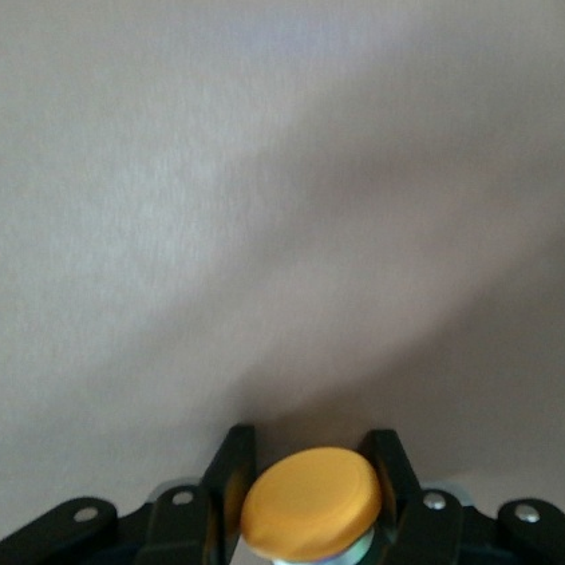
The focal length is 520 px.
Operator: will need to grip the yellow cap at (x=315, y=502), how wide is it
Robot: It's about 1.3 in across.
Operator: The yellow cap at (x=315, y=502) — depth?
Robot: 4.8 in.
